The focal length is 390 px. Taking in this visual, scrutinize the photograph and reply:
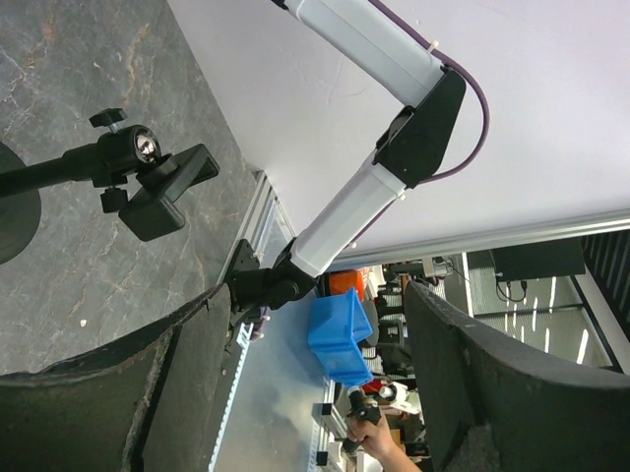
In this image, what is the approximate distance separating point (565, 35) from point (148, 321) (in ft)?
2.436

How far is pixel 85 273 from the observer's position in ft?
1.239

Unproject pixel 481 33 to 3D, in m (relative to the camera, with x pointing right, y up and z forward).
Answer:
(0.261, 0.331, 0.620)

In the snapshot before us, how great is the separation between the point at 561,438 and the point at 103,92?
1.695ft

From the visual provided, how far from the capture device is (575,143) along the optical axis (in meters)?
0.726

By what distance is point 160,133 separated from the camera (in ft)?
1.726

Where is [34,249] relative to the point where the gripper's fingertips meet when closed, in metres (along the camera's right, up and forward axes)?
(-0.248, 0.008, 0.184)

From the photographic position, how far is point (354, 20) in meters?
0.396

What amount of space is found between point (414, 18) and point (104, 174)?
0.569 m

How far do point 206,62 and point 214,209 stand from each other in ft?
0.904

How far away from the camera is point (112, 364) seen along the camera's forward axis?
0.072 meters

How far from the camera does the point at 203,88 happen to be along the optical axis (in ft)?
2.151

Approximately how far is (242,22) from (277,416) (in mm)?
696

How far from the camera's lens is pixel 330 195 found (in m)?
0.874

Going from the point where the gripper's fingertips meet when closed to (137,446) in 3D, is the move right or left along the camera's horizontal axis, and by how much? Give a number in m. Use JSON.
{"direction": "left", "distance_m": 0.032}

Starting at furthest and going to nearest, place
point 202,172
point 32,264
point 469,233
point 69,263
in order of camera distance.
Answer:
point 469,233, point 69,263, point 32,264, point 202,172

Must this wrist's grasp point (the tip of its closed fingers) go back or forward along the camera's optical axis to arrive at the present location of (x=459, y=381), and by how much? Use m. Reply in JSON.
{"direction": "back", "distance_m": 0.066}

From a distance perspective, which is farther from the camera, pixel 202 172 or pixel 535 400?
pixel 202 172

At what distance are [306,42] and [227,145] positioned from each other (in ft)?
0.738

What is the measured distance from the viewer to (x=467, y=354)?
8.1cm

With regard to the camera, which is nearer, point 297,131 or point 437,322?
point 437,322

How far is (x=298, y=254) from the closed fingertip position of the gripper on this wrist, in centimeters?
40.2

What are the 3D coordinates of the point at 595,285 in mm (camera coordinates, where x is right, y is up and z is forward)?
(2661, -470, 3706)

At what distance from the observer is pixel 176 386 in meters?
0.088

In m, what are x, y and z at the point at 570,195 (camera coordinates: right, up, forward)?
(0.526, 0.089, 0.805)

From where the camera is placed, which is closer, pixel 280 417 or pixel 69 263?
pixel 69 263

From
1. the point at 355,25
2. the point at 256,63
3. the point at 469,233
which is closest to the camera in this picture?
the point at 355,25
